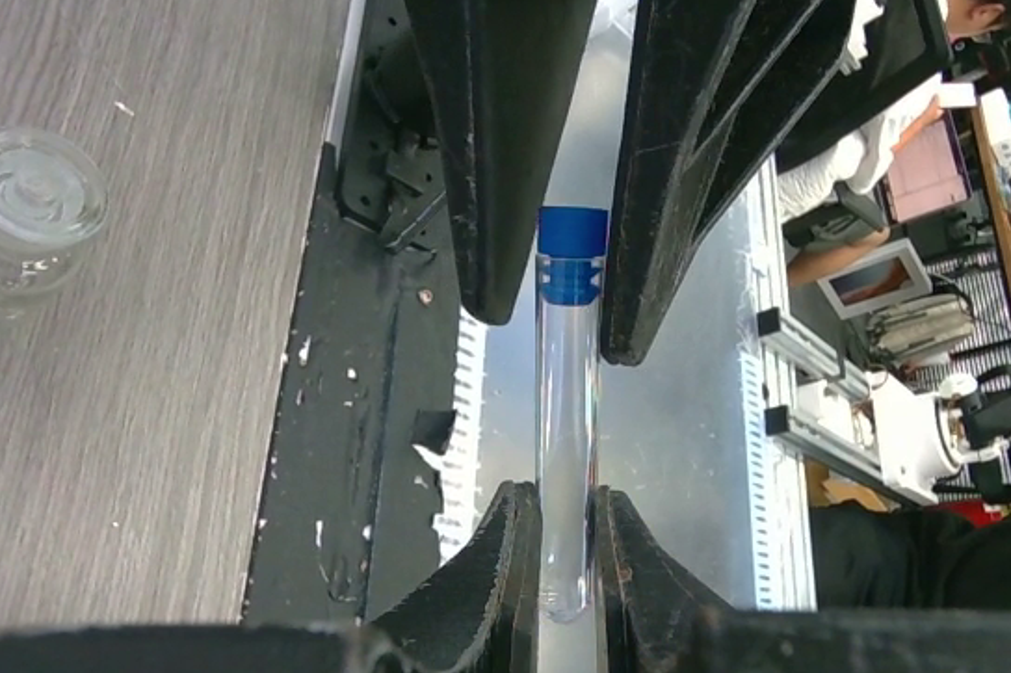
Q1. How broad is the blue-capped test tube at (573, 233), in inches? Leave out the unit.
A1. 0.4

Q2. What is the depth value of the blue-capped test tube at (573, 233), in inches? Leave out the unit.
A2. 5.0

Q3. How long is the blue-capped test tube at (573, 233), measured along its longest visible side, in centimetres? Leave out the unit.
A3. 7.7

